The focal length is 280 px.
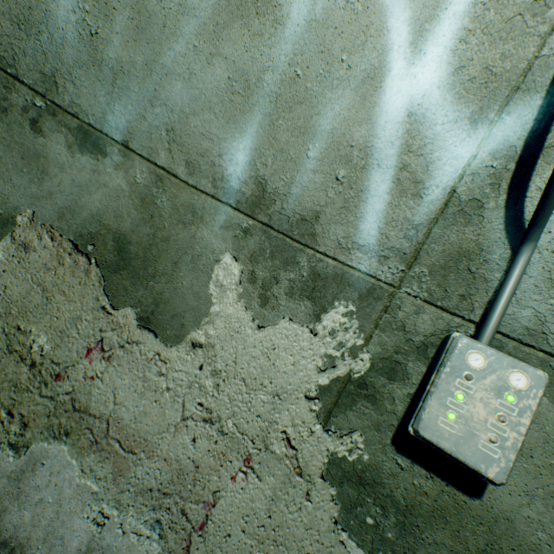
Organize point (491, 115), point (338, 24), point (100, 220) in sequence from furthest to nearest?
point (100, 220)
point (338, 24)
point (491, 115)

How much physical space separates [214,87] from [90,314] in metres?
1.27

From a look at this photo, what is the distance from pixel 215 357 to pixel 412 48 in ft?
5.01

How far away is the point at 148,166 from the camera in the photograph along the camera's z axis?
1406 millimetres

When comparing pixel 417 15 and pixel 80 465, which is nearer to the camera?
pixel 417 15

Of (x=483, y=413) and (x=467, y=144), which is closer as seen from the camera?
(x=483, y=413)

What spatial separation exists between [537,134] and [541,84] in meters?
0.15

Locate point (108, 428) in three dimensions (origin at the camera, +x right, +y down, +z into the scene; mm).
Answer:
(-830, 744, 1365)

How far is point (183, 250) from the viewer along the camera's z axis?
1426 millimetres

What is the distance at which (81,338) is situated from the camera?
1.42 metres

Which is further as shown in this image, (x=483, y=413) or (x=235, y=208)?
(x=235, y=208)

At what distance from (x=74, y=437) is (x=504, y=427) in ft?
5.97

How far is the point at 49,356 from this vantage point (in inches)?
55.1

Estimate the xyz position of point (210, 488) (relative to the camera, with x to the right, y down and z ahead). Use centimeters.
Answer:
(-30, 97, 127)

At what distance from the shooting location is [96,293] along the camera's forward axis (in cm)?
142

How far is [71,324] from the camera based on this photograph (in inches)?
55.7

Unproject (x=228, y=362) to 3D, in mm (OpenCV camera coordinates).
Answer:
(-236, 418, 1359)

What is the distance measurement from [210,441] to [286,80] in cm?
168

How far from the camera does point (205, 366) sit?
137 centimetres

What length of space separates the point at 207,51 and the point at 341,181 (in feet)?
2.76

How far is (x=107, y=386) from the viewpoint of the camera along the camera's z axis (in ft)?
4.57

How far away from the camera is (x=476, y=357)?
950 millimetres

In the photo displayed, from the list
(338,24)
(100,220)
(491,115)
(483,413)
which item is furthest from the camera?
(100,220)
